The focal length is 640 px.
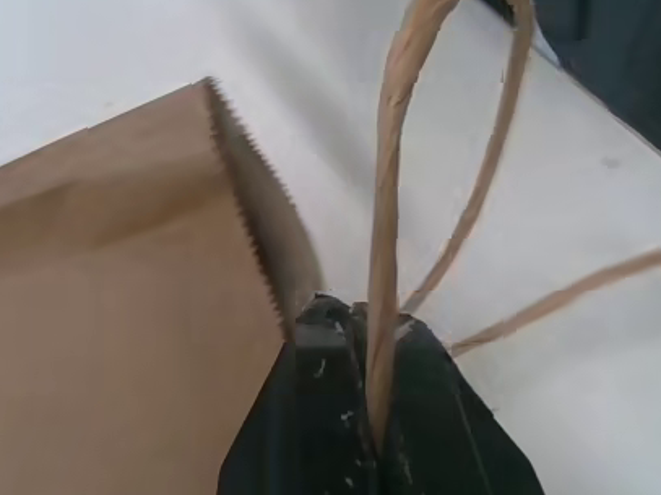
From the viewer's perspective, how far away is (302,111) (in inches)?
9.29

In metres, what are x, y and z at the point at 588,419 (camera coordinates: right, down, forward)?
(0.058, 0.039, 0.146)

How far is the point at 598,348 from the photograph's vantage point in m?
0.15

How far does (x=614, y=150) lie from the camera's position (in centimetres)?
17.4

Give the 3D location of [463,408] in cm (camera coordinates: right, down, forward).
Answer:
(1.4, 1.7, 6.8)

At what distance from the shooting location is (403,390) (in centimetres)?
6.8

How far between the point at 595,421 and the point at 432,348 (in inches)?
3.51

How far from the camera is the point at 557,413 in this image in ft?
0.49

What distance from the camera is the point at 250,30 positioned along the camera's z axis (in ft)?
0.89

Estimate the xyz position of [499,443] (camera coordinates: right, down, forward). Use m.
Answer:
(0.017, 0.020, 0.066)

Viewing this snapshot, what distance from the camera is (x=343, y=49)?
242mm

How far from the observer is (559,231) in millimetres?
168

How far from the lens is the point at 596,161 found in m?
0.17

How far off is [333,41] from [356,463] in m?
0.21

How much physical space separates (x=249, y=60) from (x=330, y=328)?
0.679ft
